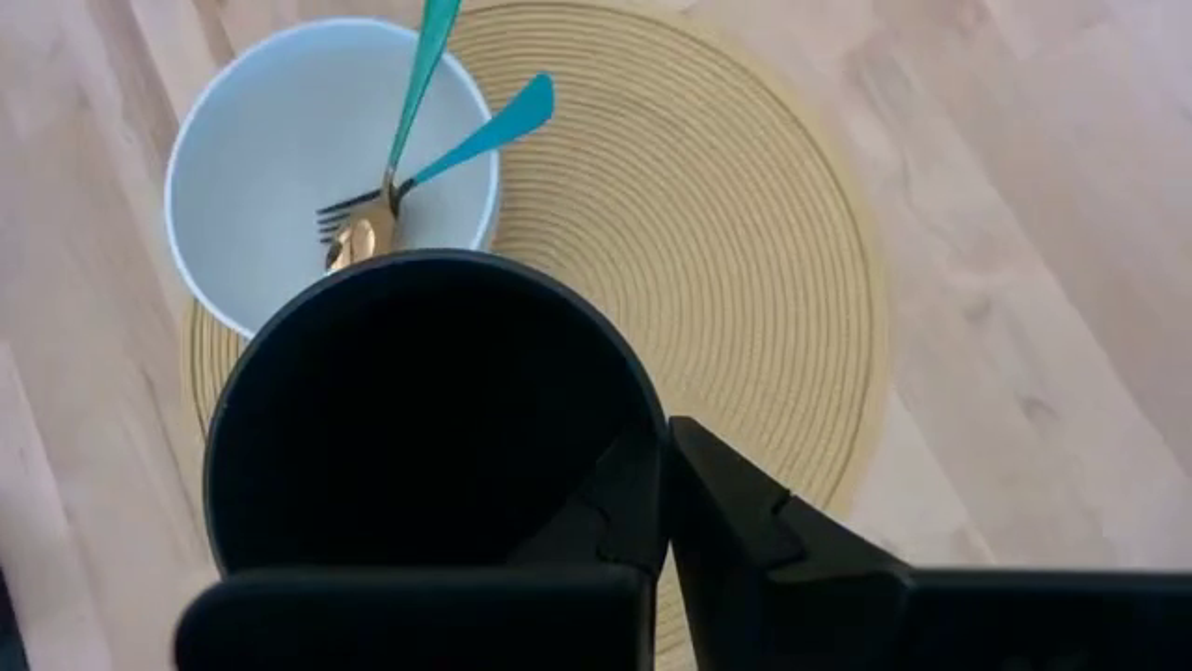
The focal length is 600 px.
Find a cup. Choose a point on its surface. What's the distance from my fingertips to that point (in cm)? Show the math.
Where the fingertips would meet: pixel (657, 439), depth ≈ 10.9 cm
Cup: pixel (436, 390), depth ≈ 15.3 cm
Forward = object depth − fingertip depth = 15.3 − 10.9 = 4.4 cm
Right of the fingertips ≈ -5.2 cm
Down from the fingertips ≈ -0.5 cm
Straight-line distance = √(forward² + right² + down²) = √(4.4² + (-5.2)² + (-0.5)²) = 6.8 cm
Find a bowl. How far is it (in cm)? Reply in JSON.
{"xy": [284, 140], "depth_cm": 29.3}
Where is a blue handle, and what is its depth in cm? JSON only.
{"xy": [528, 112], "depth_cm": 22.8}
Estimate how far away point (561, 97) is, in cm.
32.5
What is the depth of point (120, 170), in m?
0.349
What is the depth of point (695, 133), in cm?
31.5
